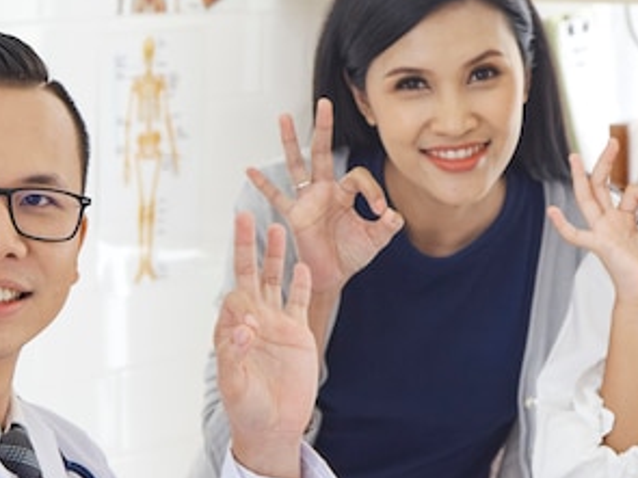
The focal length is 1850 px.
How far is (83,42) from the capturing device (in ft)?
10.4

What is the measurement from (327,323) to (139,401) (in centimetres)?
128

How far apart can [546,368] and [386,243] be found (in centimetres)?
25

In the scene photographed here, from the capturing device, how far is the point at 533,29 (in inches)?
86.0

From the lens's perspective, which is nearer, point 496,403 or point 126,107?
point 496,403

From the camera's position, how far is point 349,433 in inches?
87.8

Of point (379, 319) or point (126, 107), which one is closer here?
point (379, 319)

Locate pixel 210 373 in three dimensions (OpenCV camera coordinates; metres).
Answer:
(-0.13, 0.16, 2.21)

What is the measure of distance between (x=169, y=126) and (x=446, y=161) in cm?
139

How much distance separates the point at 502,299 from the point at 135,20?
4.20ft

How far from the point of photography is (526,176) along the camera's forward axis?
2271mm

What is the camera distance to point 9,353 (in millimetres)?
1450

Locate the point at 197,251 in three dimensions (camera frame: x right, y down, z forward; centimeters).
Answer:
(-23, 2, 349)

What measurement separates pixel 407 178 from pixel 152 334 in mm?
1287

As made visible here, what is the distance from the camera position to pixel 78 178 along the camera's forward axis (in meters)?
1.51

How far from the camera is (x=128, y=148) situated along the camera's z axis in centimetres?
329

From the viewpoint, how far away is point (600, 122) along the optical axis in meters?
3.38

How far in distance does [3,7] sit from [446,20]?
1.12 meters

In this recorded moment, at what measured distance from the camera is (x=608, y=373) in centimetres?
187

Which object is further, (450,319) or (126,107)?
(126,107)

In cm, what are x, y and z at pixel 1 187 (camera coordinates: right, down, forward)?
(-24, -4, 142)
